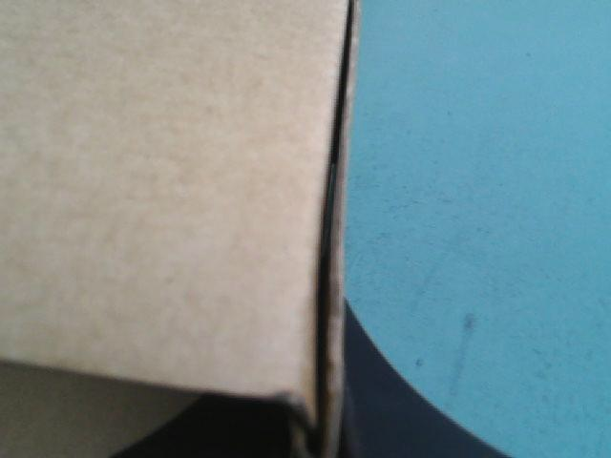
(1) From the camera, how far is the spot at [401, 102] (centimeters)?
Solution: Approximately 33.7 cm.
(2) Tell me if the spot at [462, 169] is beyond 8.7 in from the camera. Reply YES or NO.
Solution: YES.
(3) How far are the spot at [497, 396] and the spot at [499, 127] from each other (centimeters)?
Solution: Approximately 17.9 cm.
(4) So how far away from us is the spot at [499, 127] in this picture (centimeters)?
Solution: Approximately 33.3 cm.
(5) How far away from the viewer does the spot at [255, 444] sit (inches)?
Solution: Approximately 2.4 in.
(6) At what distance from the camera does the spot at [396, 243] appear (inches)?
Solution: Approximately 11.4 in.
